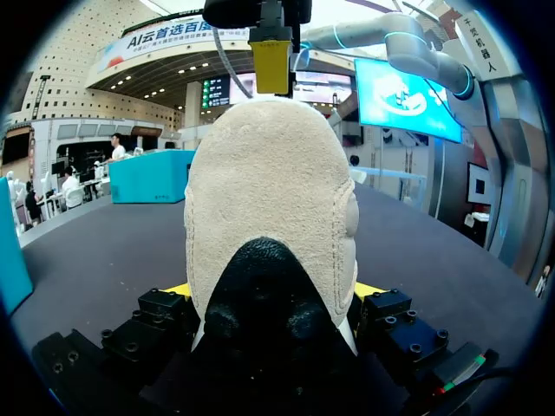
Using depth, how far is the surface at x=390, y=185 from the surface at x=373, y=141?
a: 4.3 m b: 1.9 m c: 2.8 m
b

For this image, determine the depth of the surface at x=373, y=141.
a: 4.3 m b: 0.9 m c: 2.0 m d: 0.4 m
a

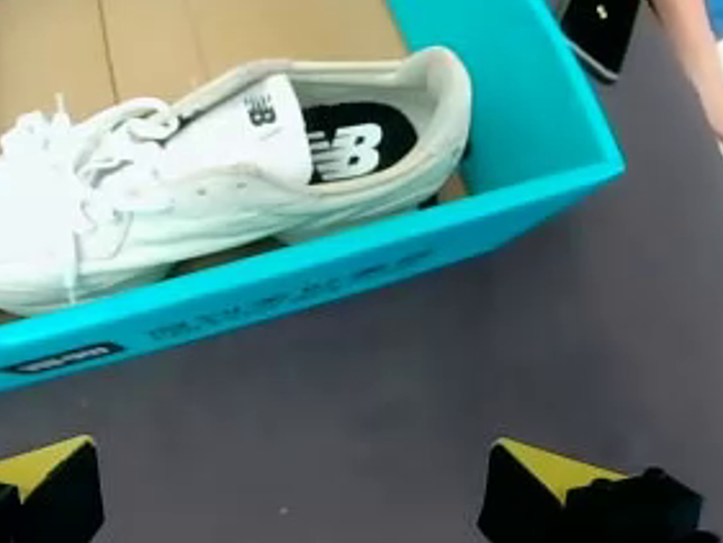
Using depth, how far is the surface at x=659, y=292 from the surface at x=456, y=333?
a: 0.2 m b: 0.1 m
a

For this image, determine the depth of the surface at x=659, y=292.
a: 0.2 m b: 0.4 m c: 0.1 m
b

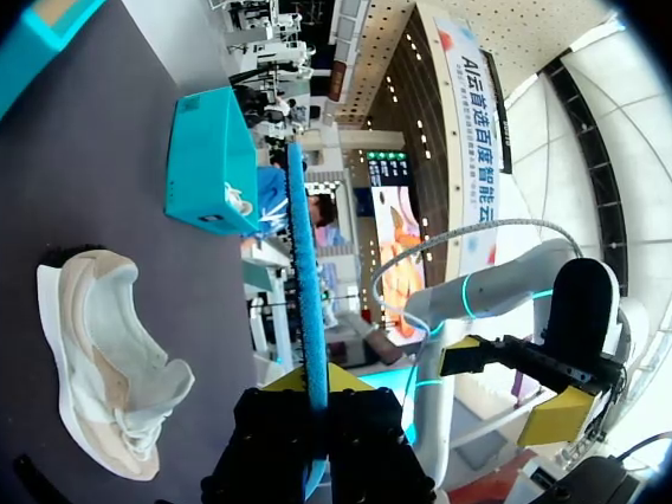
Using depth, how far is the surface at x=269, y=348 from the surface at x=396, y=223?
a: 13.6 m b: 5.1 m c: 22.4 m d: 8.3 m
b

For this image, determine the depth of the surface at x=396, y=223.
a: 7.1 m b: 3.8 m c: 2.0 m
a

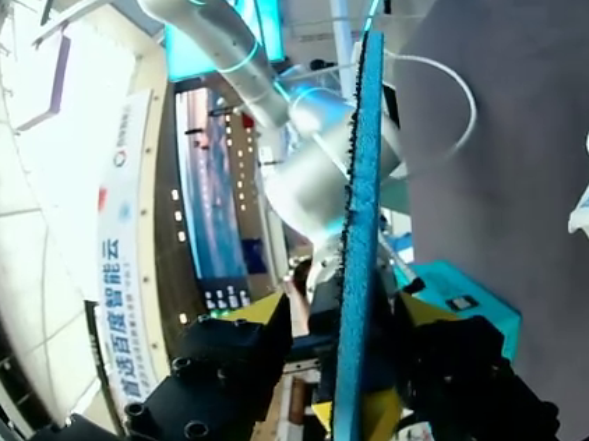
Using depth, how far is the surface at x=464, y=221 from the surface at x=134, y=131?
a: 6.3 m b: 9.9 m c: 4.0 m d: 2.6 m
a

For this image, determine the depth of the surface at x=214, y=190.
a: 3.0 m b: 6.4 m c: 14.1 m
b

